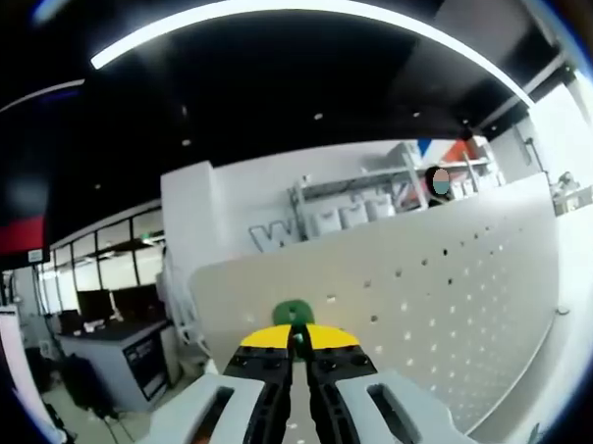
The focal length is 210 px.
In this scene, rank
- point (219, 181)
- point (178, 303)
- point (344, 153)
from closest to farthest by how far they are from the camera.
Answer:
point (178, 303) → point (219, 181) → point (344, 153)

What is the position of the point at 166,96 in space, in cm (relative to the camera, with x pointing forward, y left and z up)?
(141.3, 121.5, 119.2)

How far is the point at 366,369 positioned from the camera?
59 millimetres

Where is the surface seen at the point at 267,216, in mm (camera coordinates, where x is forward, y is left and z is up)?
(2633, 367, 75)

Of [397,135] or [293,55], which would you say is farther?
[397,135]

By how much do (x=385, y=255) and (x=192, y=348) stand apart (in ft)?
6.641

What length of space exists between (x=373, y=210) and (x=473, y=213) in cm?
207.0

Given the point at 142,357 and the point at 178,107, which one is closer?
the point at 142,357

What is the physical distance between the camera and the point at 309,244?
130 millimetres

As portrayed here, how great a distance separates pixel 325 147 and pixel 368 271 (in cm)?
299.4

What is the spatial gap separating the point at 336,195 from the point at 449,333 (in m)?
2.679

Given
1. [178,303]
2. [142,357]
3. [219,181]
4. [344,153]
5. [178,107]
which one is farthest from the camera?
[344,153]

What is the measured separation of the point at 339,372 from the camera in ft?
0.196

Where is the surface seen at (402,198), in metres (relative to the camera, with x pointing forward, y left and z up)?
(2.678, -1.494, 0.340)

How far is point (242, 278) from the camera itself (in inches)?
4.82

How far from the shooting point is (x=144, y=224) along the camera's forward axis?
2.879 metres

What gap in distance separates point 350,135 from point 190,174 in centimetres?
223.0

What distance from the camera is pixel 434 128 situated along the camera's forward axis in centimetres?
282.6

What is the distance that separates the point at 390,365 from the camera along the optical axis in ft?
0.386

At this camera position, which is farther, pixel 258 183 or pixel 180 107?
pixel 258 183

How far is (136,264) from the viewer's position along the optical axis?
274.2cm

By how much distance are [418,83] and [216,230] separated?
3142mm

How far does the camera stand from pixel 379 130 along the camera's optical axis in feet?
8.910
